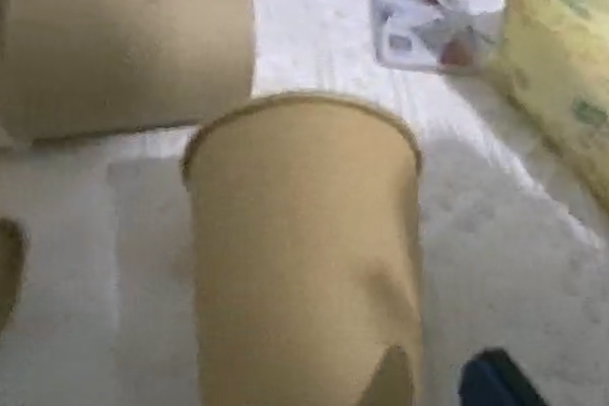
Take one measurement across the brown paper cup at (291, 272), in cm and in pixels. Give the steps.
True size ≈ 5.7 cm
Opposite edges: (193, 274), (421, 271)
Apparent size = √((421 − 193)² + (274 − 271)²) = 228 px
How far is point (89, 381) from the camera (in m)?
0.18
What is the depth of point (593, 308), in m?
0.18
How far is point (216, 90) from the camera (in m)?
0.22
